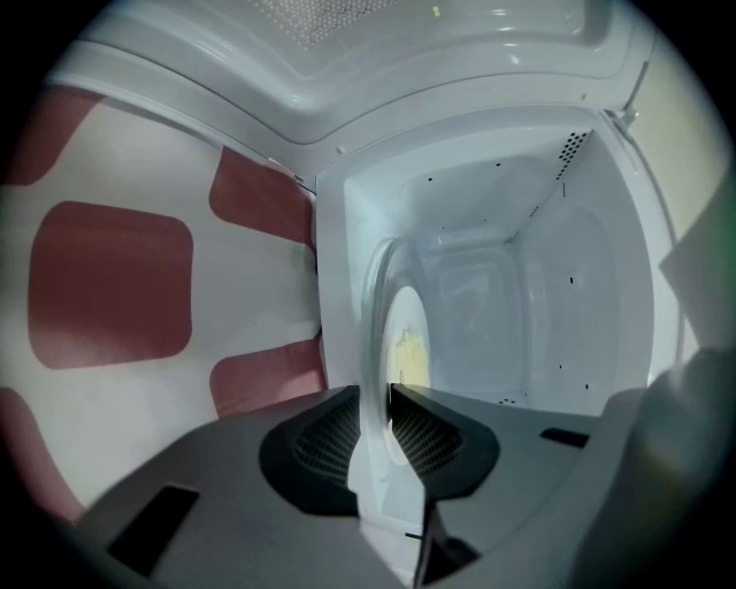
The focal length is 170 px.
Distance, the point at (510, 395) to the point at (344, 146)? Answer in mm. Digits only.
413
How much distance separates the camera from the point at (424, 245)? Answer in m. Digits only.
0.287
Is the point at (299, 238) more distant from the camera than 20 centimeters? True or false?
False
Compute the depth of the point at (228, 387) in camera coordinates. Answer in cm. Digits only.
7.2
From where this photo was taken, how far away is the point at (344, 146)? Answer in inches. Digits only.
3.4
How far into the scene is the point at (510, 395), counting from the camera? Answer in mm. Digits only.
242
